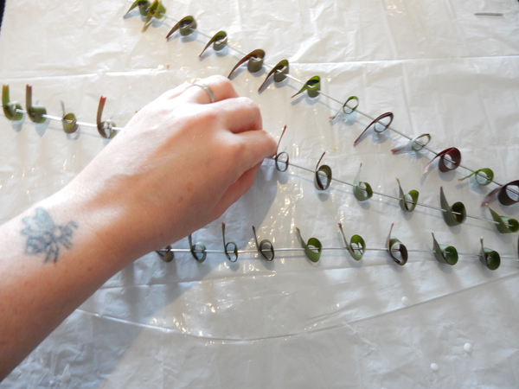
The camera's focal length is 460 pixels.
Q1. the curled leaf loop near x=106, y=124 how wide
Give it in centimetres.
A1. 0.9 centimeters.

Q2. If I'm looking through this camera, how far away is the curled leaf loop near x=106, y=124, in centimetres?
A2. 26.1 centimeters.

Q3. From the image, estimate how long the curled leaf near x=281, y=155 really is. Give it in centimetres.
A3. 2.6 centimeters.

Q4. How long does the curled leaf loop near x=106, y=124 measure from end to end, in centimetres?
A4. 2.3 centimeters.

